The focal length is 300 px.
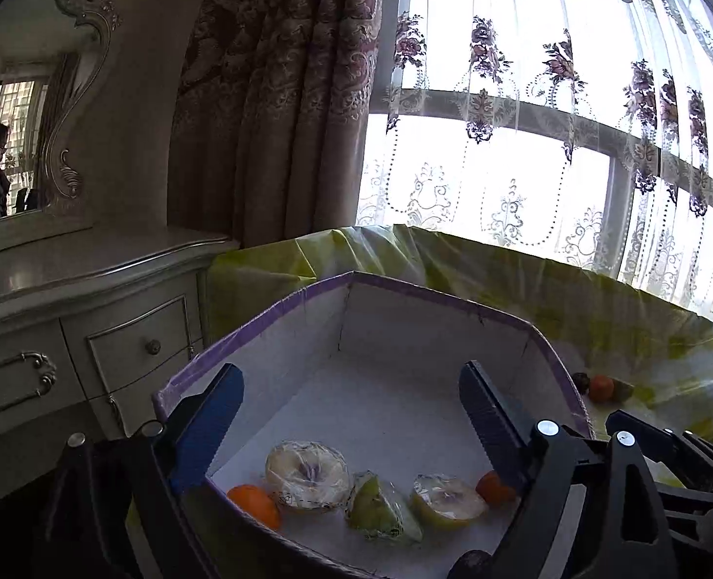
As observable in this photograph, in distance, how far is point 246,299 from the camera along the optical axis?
28.4cm

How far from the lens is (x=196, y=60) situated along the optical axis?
0.60 meters

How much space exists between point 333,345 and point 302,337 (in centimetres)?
9.6

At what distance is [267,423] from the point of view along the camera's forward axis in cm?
26.2

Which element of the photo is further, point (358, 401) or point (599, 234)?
point (599, 234)

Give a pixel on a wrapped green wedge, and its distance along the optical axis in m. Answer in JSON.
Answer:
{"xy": [376, 508], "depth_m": 0.157}

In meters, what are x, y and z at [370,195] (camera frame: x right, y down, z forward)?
(0.032, -0.219, 0.678)

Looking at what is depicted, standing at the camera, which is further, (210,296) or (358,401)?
(358,401)

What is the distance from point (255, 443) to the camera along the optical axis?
23.5 cm

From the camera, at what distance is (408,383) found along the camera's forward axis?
373 millimetres

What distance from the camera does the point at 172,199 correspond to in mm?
745

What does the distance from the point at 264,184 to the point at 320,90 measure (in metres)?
0.21

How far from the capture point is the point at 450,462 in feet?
0.84

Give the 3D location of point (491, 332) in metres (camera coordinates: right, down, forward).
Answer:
(0.168, 0.054, 0.349)

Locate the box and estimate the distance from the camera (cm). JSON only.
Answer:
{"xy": [400, 314], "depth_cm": 38.2}

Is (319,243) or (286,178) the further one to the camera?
(286,178)

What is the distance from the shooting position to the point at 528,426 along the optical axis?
67mm

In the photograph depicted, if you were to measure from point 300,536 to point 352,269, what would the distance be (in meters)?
0.32

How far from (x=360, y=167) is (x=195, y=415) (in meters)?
0.54
